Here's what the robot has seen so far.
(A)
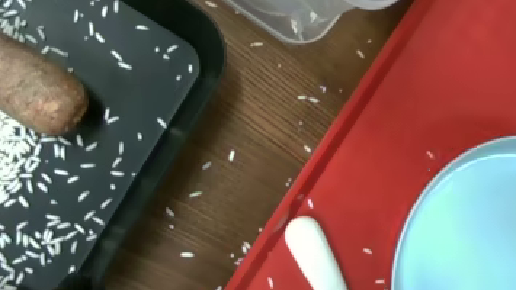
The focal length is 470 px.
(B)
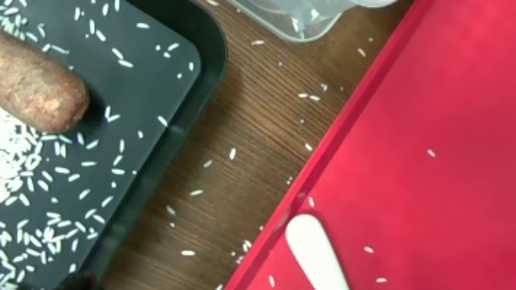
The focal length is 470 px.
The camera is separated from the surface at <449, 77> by 30 centimetres.
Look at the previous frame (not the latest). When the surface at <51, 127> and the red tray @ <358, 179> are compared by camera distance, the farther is the red tray @ <358, 179>.
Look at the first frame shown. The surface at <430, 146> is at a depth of 29 centimetres.
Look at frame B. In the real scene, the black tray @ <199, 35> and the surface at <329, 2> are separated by 8 centimetres, point to point.
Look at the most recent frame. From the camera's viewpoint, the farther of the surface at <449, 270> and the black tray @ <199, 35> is the surface at <449, 270>.
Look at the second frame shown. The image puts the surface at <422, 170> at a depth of 29 centimetres.
